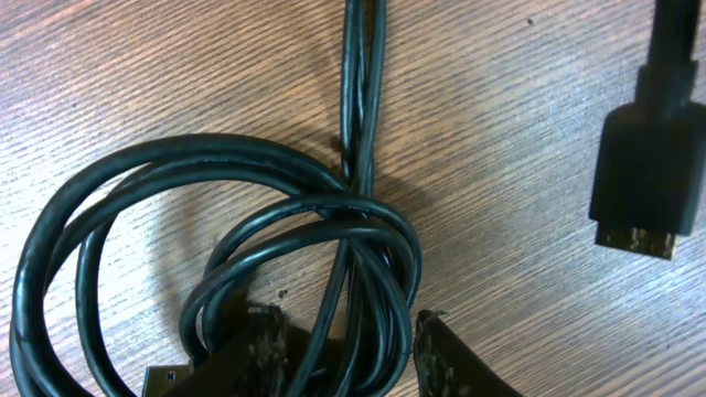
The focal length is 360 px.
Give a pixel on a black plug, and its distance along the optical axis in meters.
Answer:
[638, 181], 0.060 meters

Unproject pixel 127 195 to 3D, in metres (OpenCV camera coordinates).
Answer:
(-0.068, -0.001, 0.106)

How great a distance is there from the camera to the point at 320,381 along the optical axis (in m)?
0.135

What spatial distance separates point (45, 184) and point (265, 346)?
0.116 m

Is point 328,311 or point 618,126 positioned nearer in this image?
point 618,126

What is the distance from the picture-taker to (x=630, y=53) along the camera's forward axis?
0.502ft

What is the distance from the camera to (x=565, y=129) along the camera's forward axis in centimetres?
15.2

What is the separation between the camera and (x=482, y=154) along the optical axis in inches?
5.85

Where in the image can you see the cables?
[364,215]

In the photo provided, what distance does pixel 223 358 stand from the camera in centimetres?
6.4

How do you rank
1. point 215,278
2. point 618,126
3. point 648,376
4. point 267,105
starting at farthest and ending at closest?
1. point 648,376
2. point 267,105
3. point 215,278
4. point 618,126

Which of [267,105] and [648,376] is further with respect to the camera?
[648,376]

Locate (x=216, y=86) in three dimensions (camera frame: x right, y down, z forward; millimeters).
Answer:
(-52, -43, 135)

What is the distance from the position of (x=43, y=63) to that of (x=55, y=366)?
4.11 inches

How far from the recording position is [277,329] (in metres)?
0.088

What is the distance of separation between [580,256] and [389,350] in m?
0.097

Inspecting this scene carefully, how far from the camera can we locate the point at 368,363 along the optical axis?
131 mm

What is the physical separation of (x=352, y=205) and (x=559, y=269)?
10.3cm

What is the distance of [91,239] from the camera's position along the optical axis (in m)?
0.112
